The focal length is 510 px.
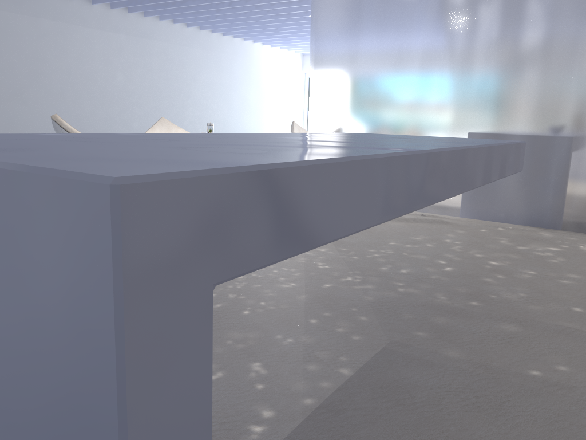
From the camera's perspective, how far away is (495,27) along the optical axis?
2.07m

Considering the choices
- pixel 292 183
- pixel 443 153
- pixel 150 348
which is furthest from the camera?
pixel 443 153

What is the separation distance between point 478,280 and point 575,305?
0.72 feet

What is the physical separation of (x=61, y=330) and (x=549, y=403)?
68 centimetres

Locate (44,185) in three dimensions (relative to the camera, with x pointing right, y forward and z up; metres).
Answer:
(-0.12, 0.24, 0.02)

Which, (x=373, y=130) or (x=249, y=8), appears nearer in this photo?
(x=373, y=130)

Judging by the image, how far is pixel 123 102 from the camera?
8788 millimetres

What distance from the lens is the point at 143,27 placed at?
8.92 meters

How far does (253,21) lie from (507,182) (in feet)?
25.4

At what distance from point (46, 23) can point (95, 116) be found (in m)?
1.52

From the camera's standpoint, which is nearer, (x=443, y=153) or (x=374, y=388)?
(x=443, y=153)

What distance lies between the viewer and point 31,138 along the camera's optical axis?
1.63ft

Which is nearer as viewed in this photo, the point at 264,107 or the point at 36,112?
the point at 36,112

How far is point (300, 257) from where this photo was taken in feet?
4.56

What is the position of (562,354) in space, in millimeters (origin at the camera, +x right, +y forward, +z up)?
(454, 855, -226)

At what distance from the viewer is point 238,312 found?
38.5 inches

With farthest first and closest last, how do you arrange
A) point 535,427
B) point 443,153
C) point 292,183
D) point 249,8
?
1. point 249,8
2. point 535,427
3. point 443,153
4. point 292,183

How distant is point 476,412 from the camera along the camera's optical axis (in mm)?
673

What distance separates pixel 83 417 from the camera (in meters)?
0.25

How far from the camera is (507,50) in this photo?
6.79 ft

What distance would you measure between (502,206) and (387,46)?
894mm

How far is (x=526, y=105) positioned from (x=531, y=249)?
2.48 feet

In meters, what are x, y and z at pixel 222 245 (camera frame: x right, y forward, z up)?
(-0.04, 0.28, -0.01)
